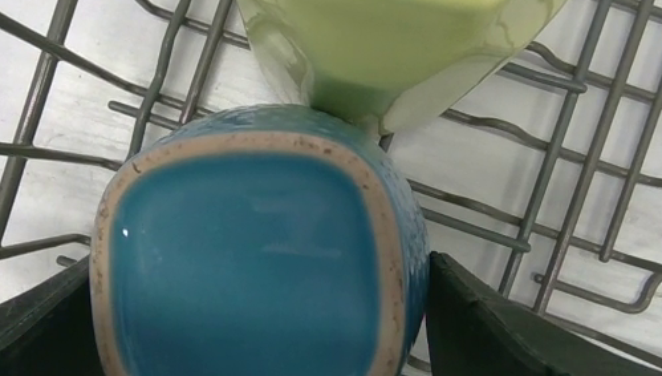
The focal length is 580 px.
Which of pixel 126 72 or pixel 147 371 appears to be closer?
pixel 147 371

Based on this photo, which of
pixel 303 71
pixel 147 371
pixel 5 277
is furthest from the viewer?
pixel 5 277

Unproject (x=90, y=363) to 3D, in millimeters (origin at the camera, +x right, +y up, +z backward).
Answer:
(-48, -35, -112)

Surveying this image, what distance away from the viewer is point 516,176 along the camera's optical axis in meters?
0.210

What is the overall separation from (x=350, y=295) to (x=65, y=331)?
0.052m

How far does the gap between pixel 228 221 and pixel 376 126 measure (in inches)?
2.63

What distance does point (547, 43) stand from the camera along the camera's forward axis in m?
0.210

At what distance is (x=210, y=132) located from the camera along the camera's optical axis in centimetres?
9.7

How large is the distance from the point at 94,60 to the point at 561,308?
0.192 m

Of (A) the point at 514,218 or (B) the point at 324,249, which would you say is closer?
(B) the point at 324,249

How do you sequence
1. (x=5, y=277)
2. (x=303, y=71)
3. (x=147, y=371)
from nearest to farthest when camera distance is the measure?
(x=147, y=371) < (x=303, y=71) < (x=5, y=277)

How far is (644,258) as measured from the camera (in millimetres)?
212

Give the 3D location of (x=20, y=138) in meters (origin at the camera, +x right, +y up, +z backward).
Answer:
(-0.084, 0.013, -0.149)

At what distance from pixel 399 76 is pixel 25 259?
6.42 inches

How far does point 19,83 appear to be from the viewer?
207 mm

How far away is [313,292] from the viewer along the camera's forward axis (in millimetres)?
94

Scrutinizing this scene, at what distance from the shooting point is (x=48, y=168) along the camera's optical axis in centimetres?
20.6

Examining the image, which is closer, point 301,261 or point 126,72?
point 301,261

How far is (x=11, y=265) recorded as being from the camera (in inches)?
8.05

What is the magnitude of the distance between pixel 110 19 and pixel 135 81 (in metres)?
0.025

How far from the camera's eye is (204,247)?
93 millimetres

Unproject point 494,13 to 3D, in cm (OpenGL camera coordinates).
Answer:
(2.6, 2.8, -9.4)
